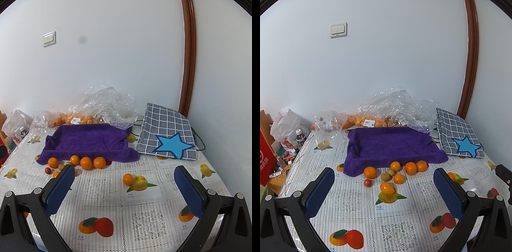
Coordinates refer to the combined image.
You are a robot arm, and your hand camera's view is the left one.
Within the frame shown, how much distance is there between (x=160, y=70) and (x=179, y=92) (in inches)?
7.73

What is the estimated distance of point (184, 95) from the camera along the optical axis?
665mm

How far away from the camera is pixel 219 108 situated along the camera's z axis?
1.330 feet

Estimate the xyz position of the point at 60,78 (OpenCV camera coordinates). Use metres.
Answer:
(-0.391, -0.292, 0.600)

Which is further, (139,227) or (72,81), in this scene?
(72,81)

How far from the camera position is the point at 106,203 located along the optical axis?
0.258m

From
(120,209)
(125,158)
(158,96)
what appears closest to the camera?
(120,209)

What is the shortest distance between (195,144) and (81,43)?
0.848 meters

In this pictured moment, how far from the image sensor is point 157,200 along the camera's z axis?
0.856 ft

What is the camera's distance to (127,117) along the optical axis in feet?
1.884

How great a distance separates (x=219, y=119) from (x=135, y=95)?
1.578ft

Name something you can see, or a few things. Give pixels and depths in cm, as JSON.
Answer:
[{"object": "lone orange", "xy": [127, 179], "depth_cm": 30.8}]

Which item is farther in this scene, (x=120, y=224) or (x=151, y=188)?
(x=151, y=188)

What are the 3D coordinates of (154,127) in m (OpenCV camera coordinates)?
(0.133, 0.009, 0.537)

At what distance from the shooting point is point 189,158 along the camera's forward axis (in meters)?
0.382

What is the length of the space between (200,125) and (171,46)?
1.569 ft

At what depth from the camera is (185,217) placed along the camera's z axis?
0.672 ft

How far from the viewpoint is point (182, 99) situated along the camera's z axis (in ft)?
2.253
